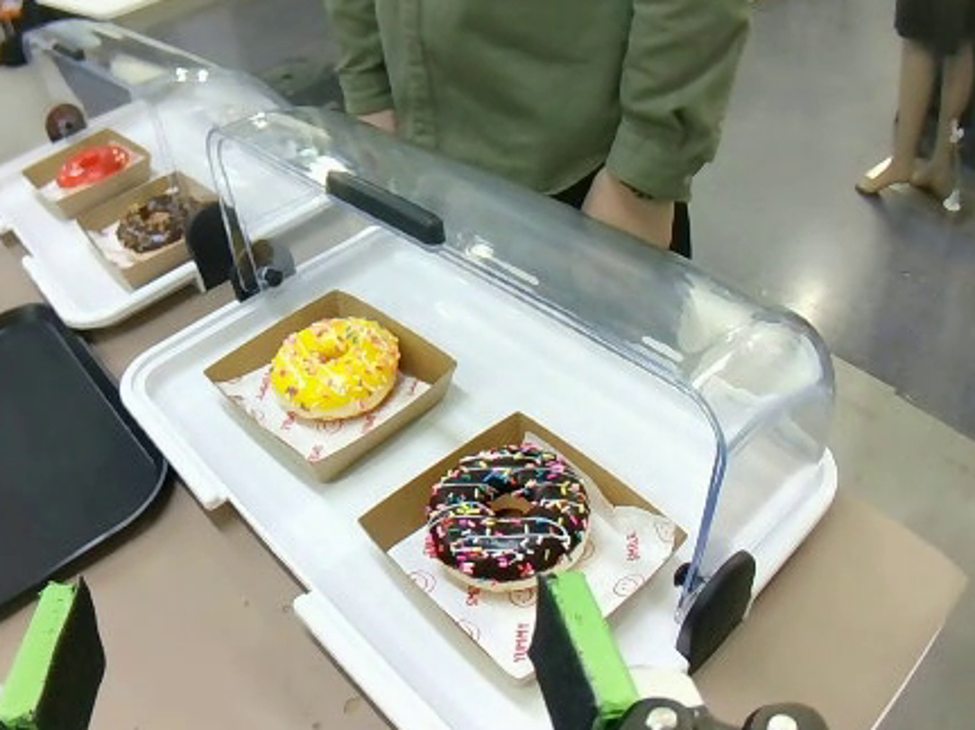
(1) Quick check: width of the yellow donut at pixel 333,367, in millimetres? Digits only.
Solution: 91
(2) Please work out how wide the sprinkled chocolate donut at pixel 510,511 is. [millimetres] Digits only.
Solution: 89
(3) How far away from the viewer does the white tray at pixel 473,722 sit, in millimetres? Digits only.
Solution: 378
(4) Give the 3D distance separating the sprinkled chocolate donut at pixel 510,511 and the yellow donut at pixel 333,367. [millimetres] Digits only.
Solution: 180
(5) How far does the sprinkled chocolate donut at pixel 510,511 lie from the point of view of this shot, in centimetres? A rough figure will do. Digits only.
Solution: 44
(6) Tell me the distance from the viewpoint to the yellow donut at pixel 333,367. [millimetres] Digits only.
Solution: 568
